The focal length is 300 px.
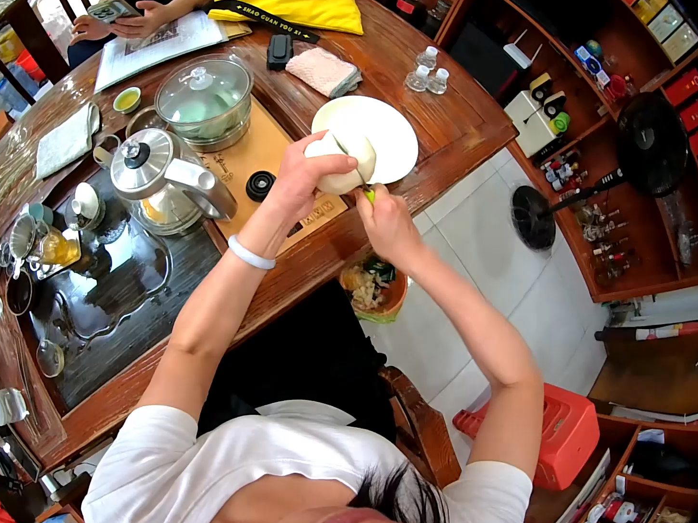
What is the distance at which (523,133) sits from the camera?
1.254 metres

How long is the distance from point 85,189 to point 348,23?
0.645m

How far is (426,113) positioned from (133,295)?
2.096 ft

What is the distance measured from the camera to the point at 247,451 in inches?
8.38

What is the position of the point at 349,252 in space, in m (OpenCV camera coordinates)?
(0.001, -0.013, 0.444)

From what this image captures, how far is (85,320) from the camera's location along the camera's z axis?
35.1 cm

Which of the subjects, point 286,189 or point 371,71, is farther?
point 371,71

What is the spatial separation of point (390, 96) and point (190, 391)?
1.940ft

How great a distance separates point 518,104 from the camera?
46.89 inches

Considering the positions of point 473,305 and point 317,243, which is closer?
point 473,305

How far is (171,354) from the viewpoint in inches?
10.76

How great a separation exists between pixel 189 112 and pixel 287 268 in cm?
32.7

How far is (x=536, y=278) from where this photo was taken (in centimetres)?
130.5

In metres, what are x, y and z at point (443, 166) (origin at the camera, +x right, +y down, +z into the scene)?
(0.178, -0.175, 0.507)

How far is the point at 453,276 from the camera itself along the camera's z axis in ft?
1.074

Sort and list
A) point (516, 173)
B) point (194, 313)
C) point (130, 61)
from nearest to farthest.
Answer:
point (194, 313) → point (130, 61) → point (516, 173)

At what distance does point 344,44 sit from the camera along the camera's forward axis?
52.4 centimetres

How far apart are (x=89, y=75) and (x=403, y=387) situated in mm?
963

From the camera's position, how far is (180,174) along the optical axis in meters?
0.309

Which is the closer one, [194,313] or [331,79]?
[194,313]

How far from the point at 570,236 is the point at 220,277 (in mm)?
1737

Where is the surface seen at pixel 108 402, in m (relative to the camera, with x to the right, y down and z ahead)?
(-0.361, 0.217, 0.296)

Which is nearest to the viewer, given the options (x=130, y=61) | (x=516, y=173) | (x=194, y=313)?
(x=194, y=313)
